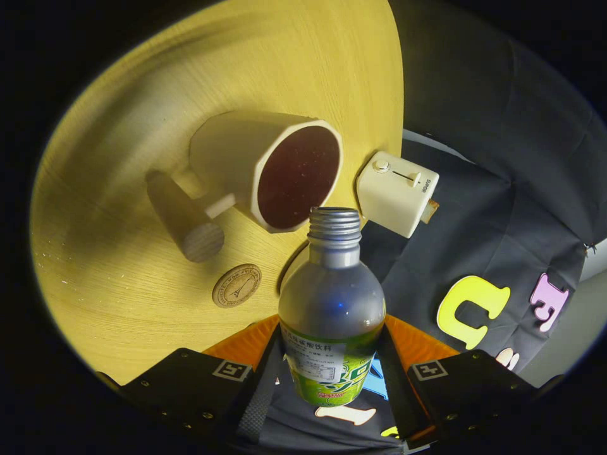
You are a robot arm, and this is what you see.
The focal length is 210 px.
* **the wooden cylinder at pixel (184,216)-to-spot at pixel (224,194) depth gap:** 23 millimetres
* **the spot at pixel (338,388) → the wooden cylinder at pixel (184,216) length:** 154 millimetres
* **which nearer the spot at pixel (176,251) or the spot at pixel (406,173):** the spot at pixel (176,251)
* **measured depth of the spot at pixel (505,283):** 481 millimetres
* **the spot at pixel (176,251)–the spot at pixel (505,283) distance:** 974 millimetres
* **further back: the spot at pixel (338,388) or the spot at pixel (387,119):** the spot at pixel (387,119)
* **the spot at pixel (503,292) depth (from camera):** 472 millimetres
